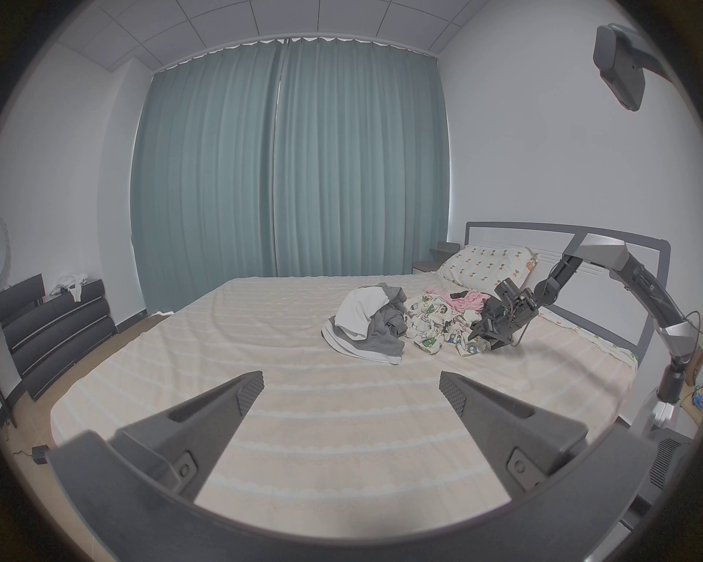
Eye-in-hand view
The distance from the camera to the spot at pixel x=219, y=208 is 1.4 metres.
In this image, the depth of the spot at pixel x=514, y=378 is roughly 0.4 metres.
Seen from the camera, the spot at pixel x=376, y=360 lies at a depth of 0.5 metres.
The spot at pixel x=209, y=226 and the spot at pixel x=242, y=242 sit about 0.4 metres from each other.
